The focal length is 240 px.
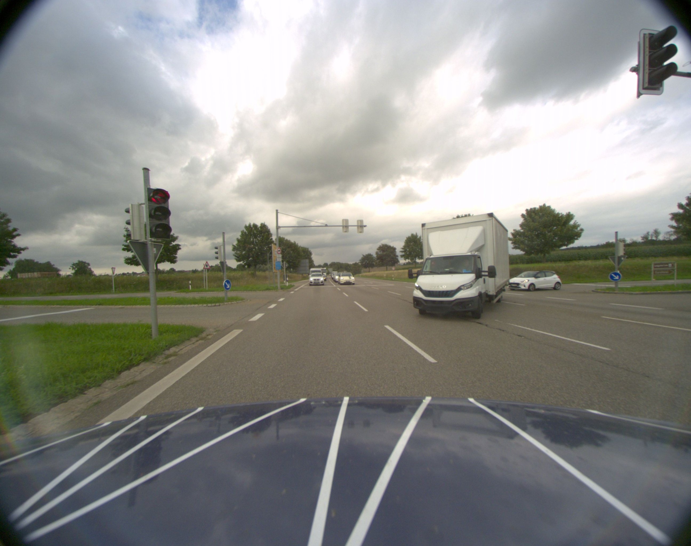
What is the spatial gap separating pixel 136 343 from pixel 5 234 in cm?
3782

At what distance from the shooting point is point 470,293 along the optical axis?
7617mm

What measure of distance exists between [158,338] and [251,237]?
41.6m

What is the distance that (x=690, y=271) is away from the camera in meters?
25.1

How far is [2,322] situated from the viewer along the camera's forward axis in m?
9.28

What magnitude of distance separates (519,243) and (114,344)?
4913 centimetres

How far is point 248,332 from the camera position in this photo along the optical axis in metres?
6.99

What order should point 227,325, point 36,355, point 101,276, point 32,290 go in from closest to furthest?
point 36,355 → point 227,325 → point 32,290 → point 101,276

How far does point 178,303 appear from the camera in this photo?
1258cm

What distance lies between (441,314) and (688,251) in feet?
189

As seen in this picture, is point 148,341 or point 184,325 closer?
point 148,341

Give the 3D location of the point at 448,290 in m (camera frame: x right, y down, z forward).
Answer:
(3.26, 0.47, 7.79)

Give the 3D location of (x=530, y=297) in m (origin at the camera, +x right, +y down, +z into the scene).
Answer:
(10.83, 1.29, 14.32)

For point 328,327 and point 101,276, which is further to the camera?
point 101,276

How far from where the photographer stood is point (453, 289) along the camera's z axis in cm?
770

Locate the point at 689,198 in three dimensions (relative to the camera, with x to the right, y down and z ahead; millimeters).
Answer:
(44464, -10021, 31476)

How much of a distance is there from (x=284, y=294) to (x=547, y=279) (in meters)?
19.8

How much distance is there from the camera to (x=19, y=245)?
2617 cm

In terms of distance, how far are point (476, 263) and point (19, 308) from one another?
22.5 m

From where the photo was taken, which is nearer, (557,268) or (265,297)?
(265,297)

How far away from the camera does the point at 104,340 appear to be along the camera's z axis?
5423 mm

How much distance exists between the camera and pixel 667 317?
8.16 m

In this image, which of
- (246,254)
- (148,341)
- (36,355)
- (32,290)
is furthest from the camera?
(246,254)
